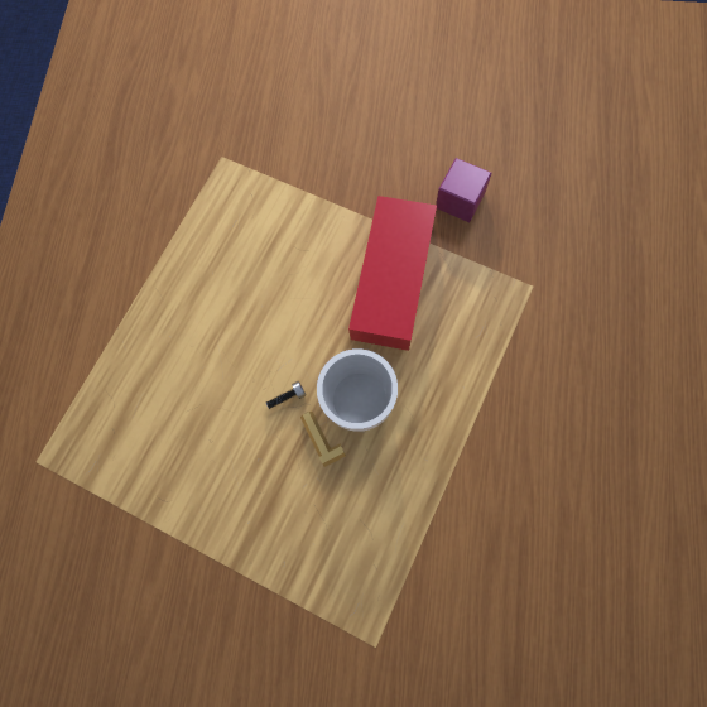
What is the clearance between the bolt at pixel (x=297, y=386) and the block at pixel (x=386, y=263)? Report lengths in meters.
About 0.045 meters.

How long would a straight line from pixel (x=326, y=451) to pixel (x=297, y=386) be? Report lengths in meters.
About 0.046 meters.

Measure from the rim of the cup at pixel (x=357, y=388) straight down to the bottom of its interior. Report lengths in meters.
About 0.038 meters.

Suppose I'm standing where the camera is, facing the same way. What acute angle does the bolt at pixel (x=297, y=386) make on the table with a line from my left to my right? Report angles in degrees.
About 27°.

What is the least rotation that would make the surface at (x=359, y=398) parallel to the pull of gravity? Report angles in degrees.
About 90°.

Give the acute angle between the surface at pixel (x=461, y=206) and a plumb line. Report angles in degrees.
About 1°.

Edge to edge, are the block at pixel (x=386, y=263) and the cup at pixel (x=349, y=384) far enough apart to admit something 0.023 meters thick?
No.

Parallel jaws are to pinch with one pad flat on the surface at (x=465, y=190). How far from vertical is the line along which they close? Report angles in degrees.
About 1°.

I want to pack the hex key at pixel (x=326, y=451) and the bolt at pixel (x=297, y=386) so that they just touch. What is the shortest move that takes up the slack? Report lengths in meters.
About 0.011 meters.

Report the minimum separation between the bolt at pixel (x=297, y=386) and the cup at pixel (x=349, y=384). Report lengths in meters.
About 0.014 meters.

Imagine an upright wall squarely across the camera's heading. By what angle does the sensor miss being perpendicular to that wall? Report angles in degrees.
About 15°.

